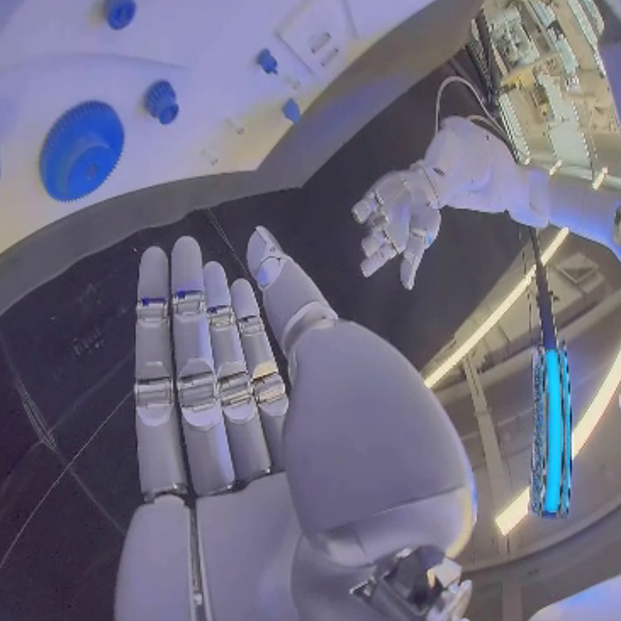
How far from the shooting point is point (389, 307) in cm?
117.7

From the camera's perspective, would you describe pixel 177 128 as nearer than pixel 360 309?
Yes

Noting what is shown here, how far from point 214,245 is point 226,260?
0.202 feet

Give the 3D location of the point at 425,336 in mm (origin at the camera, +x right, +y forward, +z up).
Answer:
(667, 1232, -115)

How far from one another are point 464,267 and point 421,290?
30.2cm

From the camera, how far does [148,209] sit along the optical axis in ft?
0.732

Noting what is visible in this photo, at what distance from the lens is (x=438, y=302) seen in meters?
1.185

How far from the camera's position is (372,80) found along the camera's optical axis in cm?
35.7

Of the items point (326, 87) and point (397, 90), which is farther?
point (397, 90)

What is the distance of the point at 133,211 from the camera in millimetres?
198

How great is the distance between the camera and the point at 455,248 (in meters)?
1.107

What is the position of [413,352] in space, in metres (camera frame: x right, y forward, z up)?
(0.602, 1.253, -0.189)

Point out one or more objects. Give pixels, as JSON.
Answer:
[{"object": "disc", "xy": [80, 148]}]

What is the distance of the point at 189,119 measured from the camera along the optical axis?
0.545 feet

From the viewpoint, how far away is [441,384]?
2.862 meters

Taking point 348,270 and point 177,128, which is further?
point 348,270

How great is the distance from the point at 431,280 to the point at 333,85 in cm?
106.8

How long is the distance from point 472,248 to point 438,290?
29.9 cm
